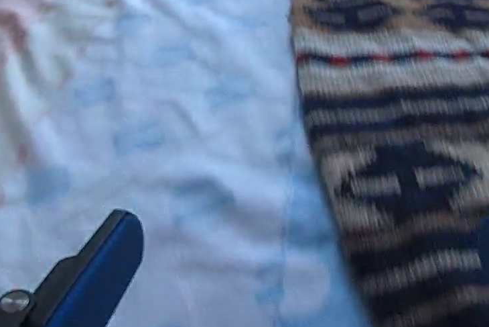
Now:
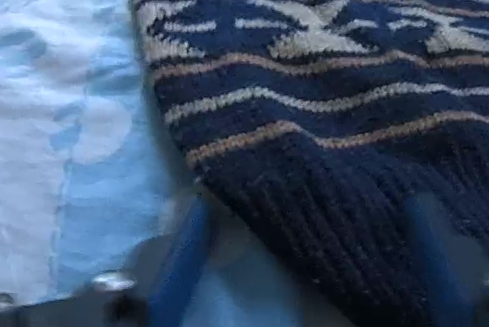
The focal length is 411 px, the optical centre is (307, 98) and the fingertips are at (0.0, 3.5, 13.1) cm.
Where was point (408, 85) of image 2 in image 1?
out of view
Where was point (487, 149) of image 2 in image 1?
out of view
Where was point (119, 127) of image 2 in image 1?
[320, 286]
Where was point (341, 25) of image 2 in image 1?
out of view
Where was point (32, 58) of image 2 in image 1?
[221, 210]
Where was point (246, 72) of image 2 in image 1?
[431, 239]
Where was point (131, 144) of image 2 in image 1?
[332, 300]
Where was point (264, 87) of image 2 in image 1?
[445, 250]
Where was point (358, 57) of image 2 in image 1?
out of view
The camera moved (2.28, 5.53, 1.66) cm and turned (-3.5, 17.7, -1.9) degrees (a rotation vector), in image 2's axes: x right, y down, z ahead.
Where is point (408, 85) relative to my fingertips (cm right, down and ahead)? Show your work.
Same point in image 1: out of view, so can't triangulate
Estimated depth ≈ 16.1 cm
Right of the camera = (x − centre x) × depth / focal length = (408 − 307) × 16.1 / 411 = 4.0 cm
Down from the camera = (y − centre y) × depth / focal length = (85 − 98) × 16.1 / 411 = -0.5 cm
From the fingertips = (right, down, depth) − fingertips = (4.0, -0.5, 16.1) − (0.0, 3.5, 13.1) = (4.0, -4.0, 3.0) cm
Between the fingers? no
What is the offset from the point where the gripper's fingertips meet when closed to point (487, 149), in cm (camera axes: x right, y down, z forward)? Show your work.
Same point in image 1: out of view, so can't triangulate
Estimated depth ≈ 14.9 cm
Right of the camera ≈ 7.1 cm
Down from the camera ≈ 2.0 cm
From the fingertips = (right, down, depth) − fingertips = (7.1, 2.0, 14.9) − (0.0, 3.5, 13.1) = (7.1, -1.5, 1.8) cm
Between the fingers? no
